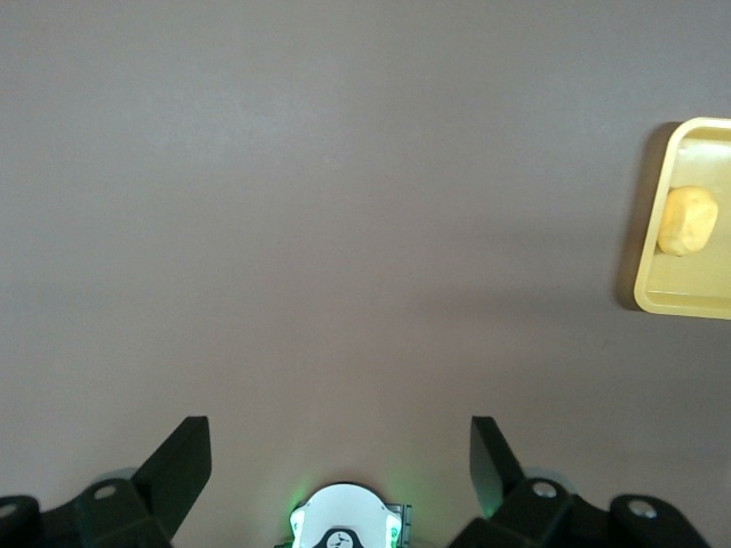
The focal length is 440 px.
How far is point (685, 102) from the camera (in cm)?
57.3
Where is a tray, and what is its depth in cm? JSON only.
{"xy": [685, 304], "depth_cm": 62.1}
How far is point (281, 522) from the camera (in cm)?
75.8
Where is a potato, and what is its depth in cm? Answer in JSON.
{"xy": [688, 220], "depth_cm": 59.3}
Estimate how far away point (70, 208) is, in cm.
65.0
